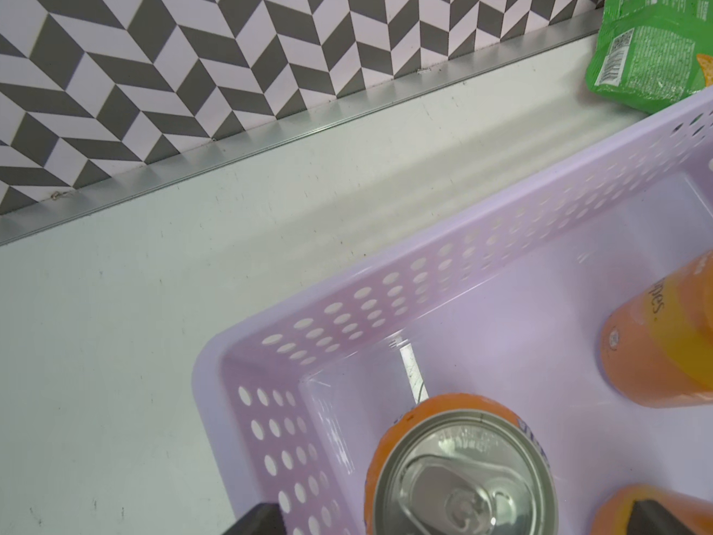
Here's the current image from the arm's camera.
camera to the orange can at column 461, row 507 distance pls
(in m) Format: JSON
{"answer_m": 0.10}

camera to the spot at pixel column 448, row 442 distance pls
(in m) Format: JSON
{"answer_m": 0.10}

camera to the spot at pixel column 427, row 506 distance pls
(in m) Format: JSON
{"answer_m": 0.10}

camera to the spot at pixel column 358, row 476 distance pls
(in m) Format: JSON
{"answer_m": 0.21}

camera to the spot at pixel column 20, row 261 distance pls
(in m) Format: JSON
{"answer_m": 0.30}

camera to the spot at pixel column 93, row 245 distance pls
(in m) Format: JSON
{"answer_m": 0.30}

